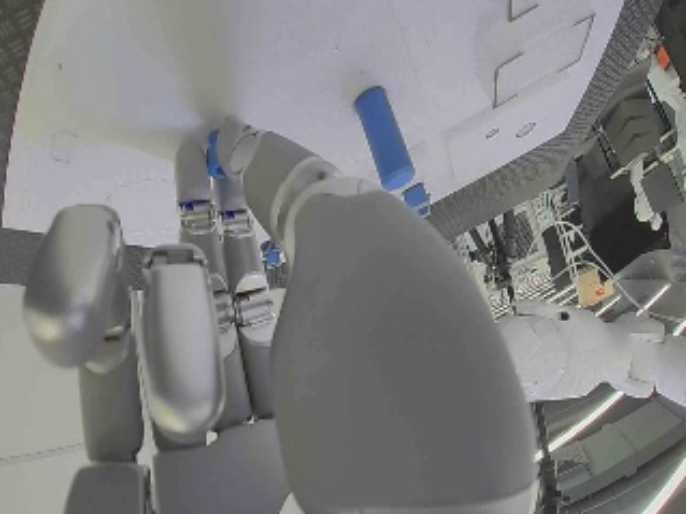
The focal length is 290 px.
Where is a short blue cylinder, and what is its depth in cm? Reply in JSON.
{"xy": [386, 138], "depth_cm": 12.3}
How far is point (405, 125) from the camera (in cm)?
17.8
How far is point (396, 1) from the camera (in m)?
0.099
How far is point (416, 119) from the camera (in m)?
0.174
